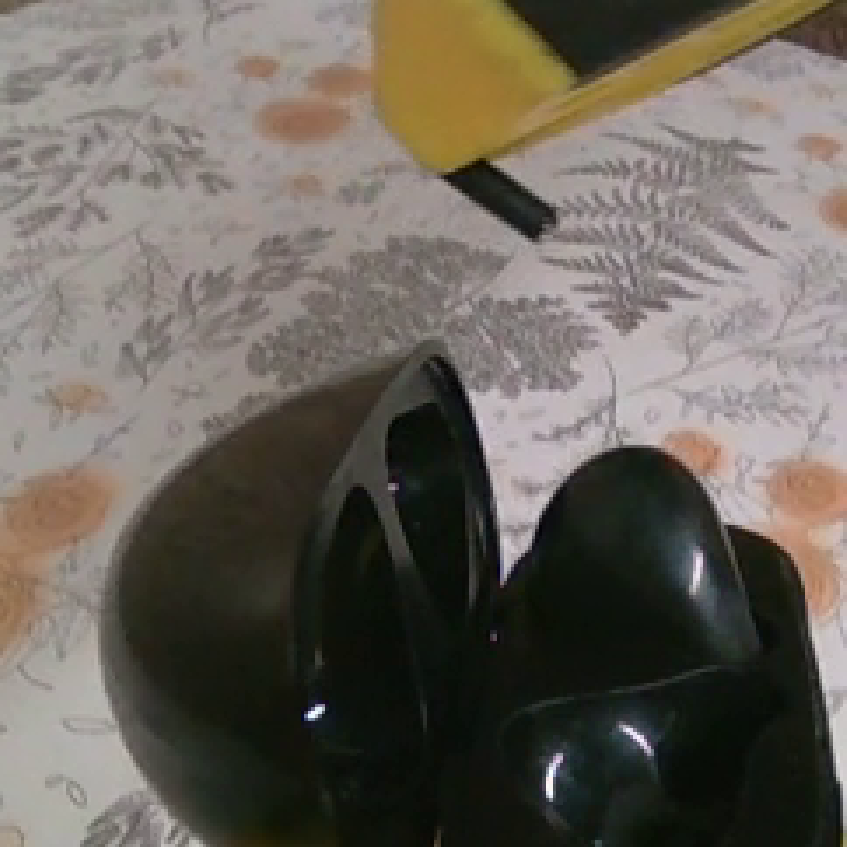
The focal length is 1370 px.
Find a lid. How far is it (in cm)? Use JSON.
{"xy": [341, 694], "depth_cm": 6.3}
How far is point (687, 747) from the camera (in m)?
0.08
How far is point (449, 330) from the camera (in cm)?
46.7
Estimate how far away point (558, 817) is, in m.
0.07
